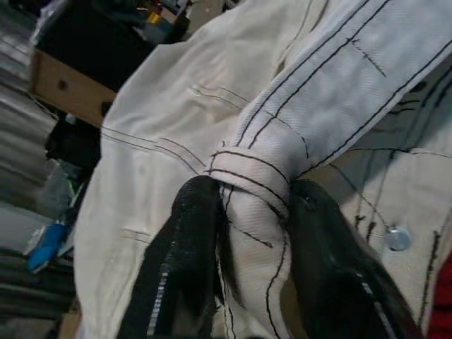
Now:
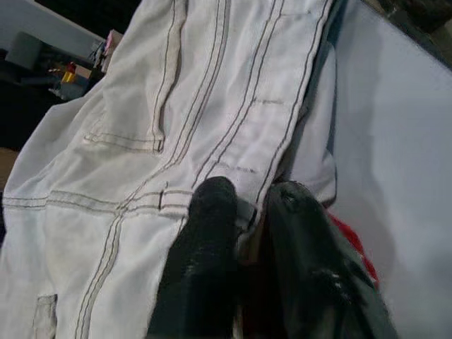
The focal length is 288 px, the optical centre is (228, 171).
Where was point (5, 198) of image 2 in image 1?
[104, 127]
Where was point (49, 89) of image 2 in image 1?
[133, 27]
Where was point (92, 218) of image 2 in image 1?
hidden
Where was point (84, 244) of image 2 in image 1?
hidden
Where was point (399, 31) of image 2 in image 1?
out of view
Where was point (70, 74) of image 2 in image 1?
[157, 16]
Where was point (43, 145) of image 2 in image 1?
[143, 84]
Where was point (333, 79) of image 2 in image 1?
out of view
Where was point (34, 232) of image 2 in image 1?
[129, 168]
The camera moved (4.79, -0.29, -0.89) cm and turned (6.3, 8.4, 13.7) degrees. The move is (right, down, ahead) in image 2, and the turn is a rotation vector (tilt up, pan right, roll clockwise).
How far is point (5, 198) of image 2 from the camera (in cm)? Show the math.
Match in image 1: (104, 127)
Lens distortion: small
Corrected for the turn = (104, 127) rotated by (-6.3, -8.4, -13.7) degrees = (48, 195)
Disparity in x = 48 − 5 = 43 px
Pixels from centre = 48 − 228 = -180 px
Depth = (focal length × move right − pixels from centre × move ahead) / disparity = (288 × 4.79 − (-180) × (-0.89)) / 43 = (1379.52 − 160.2) / 43 = 1219.32 / 43 = 28.4 cm
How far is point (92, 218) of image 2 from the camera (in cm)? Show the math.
Match in image 1: hidden, so can't triangulate
Depth by eye ≈ 17.0 cm
